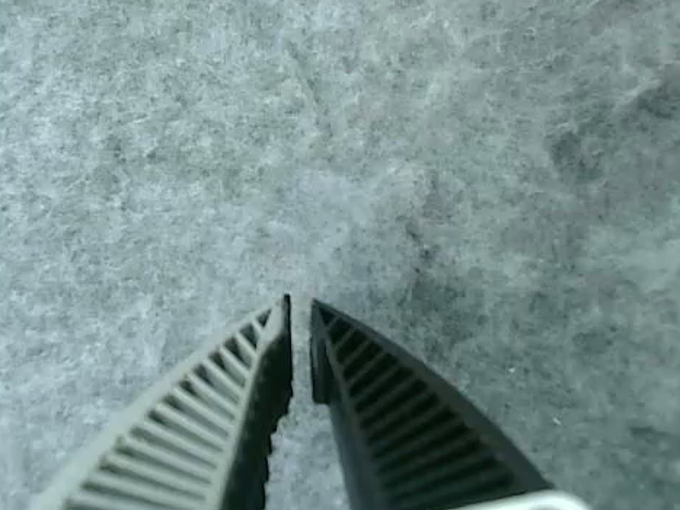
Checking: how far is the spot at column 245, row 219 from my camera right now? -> 149 mm
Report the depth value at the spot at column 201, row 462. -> 86 mm
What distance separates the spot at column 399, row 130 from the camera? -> 150 mm
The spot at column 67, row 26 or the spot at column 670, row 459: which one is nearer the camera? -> the spot at column 670, row 459
